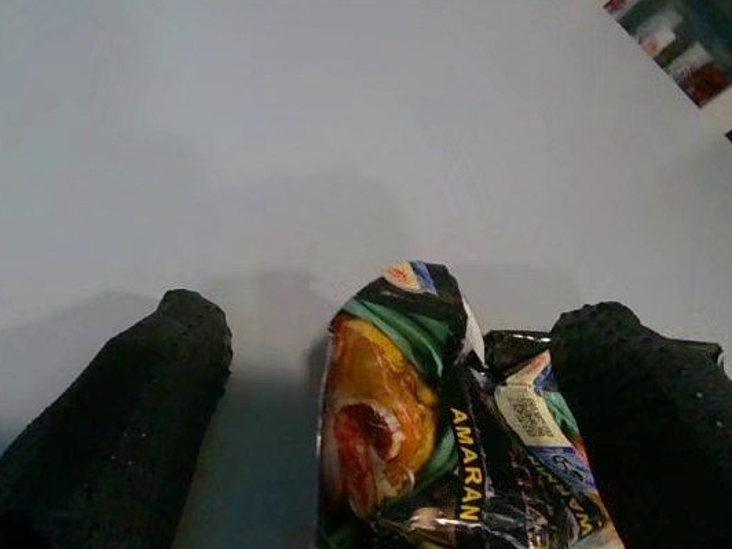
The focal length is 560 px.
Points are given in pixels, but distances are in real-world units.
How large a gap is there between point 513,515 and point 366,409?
2.8cm

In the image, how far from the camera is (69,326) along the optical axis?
9.0cm

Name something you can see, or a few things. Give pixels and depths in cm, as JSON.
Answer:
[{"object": "crumpled snack wrapper", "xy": [443, 434], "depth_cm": 9.3}]

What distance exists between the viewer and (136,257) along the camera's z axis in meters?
0.105

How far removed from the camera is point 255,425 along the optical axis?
97 millimetres

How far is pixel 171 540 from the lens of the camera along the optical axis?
7.0 centimetres

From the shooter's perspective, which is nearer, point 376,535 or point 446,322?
point 376,535

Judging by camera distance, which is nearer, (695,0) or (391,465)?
(391,465)

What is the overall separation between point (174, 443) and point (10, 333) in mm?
36

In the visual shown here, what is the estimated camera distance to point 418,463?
0.293 feet

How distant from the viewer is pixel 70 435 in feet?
0.216

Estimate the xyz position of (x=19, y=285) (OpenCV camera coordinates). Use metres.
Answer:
(-0.059, 0.002, 0.092)

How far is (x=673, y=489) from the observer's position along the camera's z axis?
0.068 metres

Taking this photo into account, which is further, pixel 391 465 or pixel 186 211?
pixel 186 211

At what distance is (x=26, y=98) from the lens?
11.2 cm

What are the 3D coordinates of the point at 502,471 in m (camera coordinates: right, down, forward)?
(0.022, 0.032, 0.090)

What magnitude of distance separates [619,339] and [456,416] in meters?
0.030
